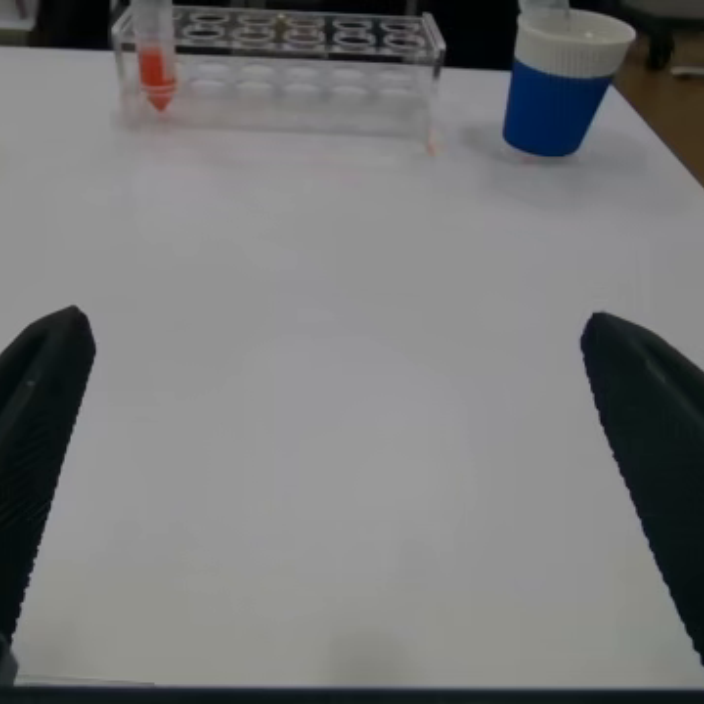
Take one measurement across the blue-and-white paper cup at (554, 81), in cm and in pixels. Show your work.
True size ~ 6.3 cm
Endpoints: (513, 76), (606, 89)
Size in pixels = sqrt((606 - 513)**2 + (89 - 76)**2) = 94 px
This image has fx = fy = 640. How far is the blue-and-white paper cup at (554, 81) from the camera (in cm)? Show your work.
Distance = focal length * true size / size in pixels = 640 * 6.3 / 94 = 42.9 cm
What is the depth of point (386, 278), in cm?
37.2
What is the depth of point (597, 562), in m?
0.246
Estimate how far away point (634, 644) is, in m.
0.224
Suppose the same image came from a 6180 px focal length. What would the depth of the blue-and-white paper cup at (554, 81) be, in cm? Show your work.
Distance = focal length * true size / size in pixels = 6180 * 6.3 / 94 = 414.2 cm
